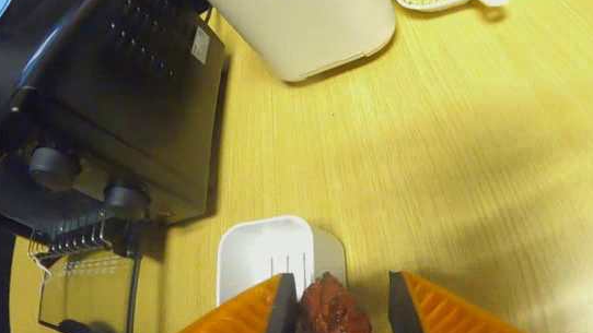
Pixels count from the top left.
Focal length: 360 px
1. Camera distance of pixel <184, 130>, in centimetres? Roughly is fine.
Depth: 30 centimetres.
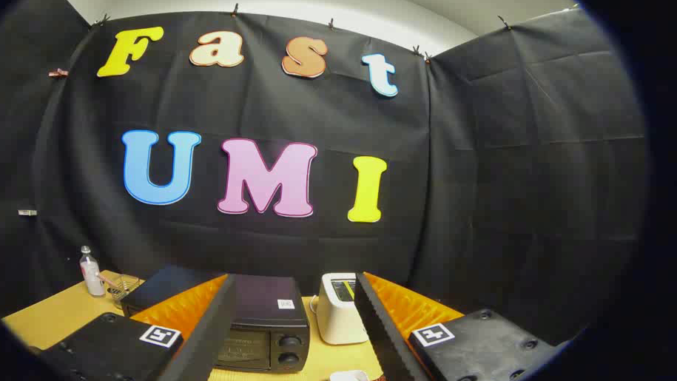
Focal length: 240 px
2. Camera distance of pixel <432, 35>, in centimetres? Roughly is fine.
Depth: 121 centimetres.
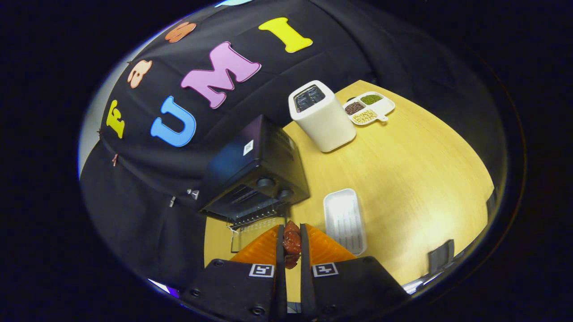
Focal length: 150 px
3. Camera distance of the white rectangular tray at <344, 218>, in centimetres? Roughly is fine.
Depth: 26 centimetres.
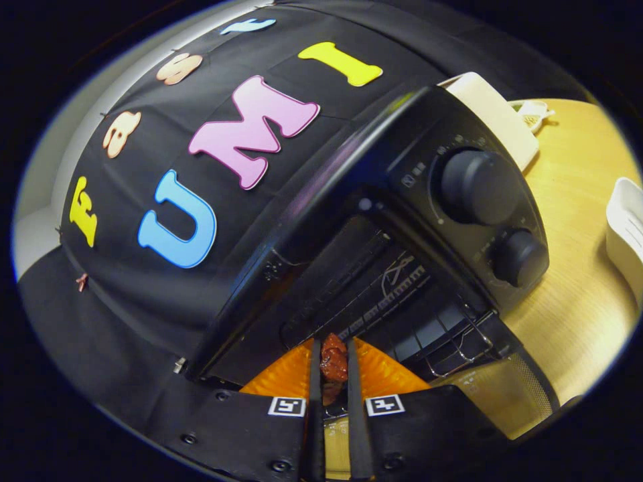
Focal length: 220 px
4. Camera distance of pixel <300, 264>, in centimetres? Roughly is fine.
Depth: 9 centimetres.
